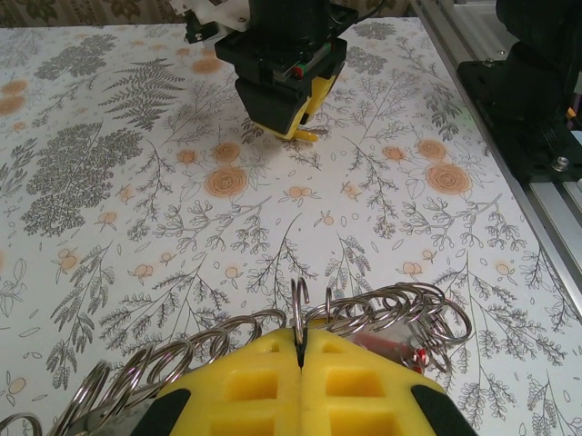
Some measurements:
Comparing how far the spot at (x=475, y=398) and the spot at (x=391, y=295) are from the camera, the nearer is the spot at (x=475, y=398).
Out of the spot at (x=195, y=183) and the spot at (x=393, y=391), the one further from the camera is the spot at (x=195, y=183).
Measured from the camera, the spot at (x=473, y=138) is 36 centimeters away.
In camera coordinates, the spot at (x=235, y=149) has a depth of 35 centimeters.
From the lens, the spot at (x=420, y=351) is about 22 centimeters away.
